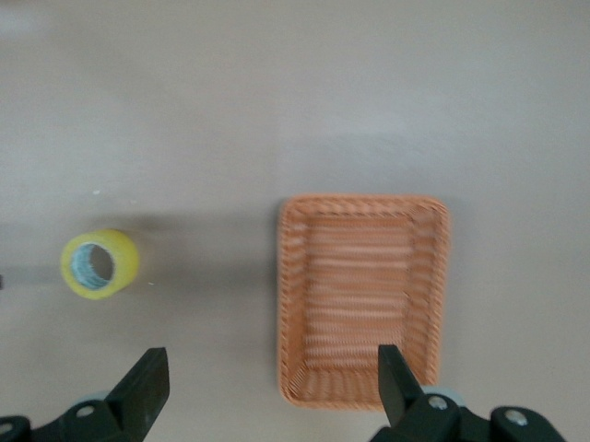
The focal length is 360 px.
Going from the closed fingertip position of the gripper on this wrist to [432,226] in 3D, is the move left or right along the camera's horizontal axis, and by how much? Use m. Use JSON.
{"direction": "right", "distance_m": 0.210}

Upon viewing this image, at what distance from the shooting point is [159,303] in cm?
62.4

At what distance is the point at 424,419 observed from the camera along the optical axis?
0.319ft

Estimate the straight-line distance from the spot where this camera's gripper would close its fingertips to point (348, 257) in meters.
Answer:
0.43

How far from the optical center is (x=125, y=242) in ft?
1.95

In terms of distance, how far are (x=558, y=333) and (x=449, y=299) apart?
0.611ft

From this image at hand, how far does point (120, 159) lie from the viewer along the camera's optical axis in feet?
1.95

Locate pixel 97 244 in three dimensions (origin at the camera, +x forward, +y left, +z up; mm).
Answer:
(564, 318, -35)

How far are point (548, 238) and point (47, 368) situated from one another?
2.954ft

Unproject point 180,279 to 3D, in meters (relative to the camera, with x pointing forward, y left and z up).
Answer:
(0.616, 0.202, -0.099)

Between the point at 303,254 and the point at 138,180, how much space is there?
0.996 feet

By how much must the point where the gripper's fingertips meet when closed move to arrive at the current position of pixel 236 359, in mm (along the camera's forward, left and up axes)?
(462, 96, -182)

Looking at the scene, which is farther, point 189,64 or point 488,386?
point 488,386

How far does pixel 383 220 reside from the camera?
0.57 meters

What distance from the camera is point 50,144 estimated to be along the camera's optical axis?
59.8cm

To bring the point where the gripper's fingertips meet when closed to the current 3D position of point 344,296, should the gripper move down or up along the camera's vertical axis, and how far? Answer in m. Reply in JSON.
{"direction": "down", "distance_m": 0.064}

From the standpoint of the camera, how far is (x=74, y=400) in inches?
25.78

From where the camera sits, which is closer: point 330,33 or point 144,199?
point 330,33

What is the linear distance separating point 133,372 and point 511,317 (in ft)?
2.04

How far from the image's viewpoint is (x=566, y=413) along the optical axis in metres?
0.60

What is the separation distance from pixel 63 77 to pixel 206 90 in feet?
0.79

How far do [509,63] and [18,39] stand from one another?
77.6 cm

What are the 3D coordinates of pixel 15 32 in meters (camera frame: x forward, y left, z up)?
(0.577, 0.459, 0.309)

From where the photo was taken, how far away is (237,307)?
613 millimetres

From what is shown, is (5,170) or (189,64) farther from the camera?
(5,170)
